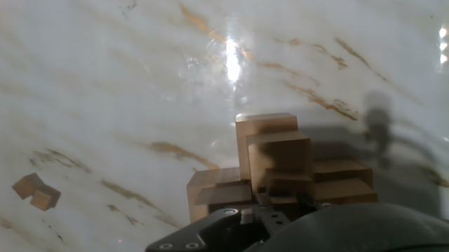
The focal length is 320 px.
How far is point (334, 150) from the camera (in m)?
0.358
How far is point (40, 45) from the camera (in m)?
0.360
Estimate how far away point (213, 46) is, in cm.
35.2
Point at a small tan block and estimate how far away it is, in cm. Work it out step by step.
Location: (30, 182)
Edge pixels: (22, 178), (34, 192)
Apparent span = √((34 - 22)² + (192 - 178)²) = 18 px
True span ≈ 2.0 cm
Distance from the camera = focal length × true span / apparent span = 320 × 2.0 / 18 = 35.6 cm
